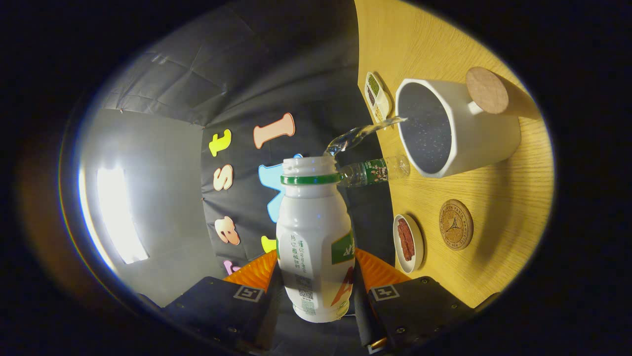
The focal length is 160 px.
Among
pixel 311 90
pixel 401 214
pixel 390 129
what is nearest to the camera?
pixel 401 214

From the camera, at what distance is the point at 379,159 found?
354mm

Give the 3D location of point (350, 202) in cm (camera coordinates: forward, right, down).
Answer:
(73.5, 14.1, 9.5)

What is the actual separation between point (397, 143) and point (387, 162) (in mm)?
106

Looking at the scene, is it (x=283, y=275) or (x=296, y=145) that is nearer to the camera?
(x=283, y=275)

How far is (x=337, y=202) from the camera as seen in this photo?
0.314 feet

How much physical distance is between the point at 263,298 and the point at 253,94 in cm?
104.7

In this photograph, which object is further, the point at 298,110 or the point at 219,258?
the point at 219,258

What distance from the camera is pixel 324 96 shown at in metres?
0.76

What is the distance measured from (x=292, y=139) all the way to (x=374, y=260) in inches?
32.26

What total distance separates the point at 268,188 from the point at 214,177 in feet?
1.77

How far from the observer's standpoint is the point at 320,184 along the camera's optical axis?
9.0cm

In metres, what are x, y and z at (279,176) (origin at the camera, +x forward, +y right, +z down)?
(0.854, -0.219, -0.051)

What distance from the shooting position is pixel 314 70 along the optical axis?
25.34 inches

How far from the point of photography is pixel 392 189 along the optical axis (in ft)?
1.81

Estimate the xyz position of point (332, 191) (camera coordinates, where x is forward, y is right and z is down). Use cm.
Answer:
(9.4, 0.7, 0.4)

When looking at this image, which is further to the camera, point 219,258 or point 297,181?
point 219,258

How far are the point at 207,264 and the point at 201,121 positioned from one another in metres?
1.56

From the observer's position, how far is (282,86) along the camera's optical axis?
28.96 inches

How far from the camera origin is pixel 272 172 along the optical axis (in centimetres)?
86.8

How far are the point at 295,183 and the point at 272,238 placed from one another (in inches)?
34.78

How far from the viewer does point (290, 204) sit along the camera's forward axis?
9.3 centimetres

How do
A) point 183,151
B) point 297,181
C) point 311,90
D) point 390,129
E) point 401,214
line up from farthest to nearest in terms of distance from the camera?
point 183,151, point 311,90, point 390,129, point 401,214, point 297,181
